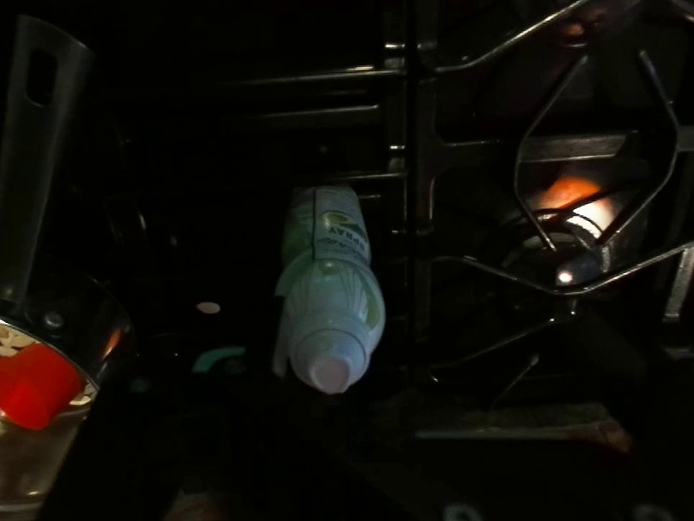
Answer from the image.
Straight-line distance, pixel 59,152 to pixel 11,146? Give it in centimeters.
~2.0 cm
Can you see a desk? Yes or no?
No
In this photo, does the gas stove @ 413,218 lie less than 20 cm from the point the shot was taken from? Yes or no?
No
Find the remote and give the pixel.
Not found
